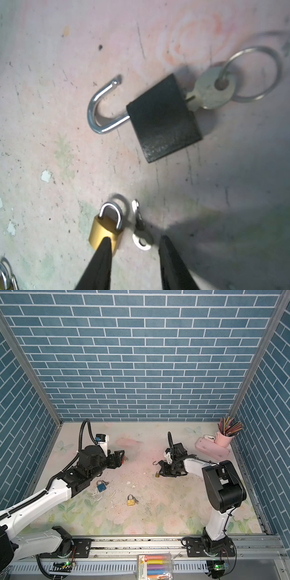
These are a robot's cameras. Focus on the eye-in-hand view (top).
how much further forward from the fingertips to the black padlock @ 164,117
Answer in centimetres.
1.2 cm.
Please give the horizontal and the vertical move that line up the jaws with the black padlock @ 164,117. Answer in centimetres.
1.6 cm right / 6.7 cm up.
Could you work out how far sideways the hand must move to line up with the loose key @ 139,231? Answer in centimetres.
0.5 cm right.
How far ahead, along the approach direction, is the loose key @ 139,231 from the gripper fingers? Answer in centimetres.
1.0 cm.
